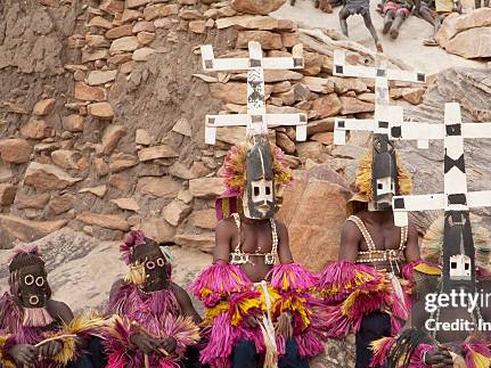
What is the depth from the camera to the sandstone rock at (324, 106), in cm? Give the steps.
Edge pixels: (308, 112), (341, 105)
True size across the line of sight ≈ 28.1 cm
Size in pixels = √((341 - 308)² + (112 - 105)²) = 34 px
Focal length ≈ 1040 px
Distance = focal length × true size / size in pixels = 1040 × 28.1 / 34 = 859.5 cm
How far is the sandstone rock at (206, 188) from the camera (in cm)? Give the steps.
Edge pixels: (188, 187), (224, 187)
True size across the line of sight ≈ 28.2 cm
Size in pixels = 224 - 188 = 36 px
Distance = focal length × true size / size in pixels = 1040 × 28.2 / 36 = 814.7 cm
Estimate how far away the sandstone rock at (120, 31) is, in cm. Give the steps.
Edge pixels: (104, 35), (132, 28)
True size across the line of sight ≈ 24.3 cm
Size in pixels = √((132 - 104)² + (35 - 28)²) = 29 px
Distance = focal length × true size / size in pixels = 1040 × 24.3 / 29 = 871.4 cm
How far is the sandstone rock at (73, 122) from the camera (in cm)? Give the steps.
Edge pixels: (62, 122), (84, 122)
True size across the line of sight ≈ 18.5 cm
Size in pixels = 84 - 62 = 22 px
Distance = focal length × true size / size in pixels = 1040 × 18.5 / 22 = 874.5 cm
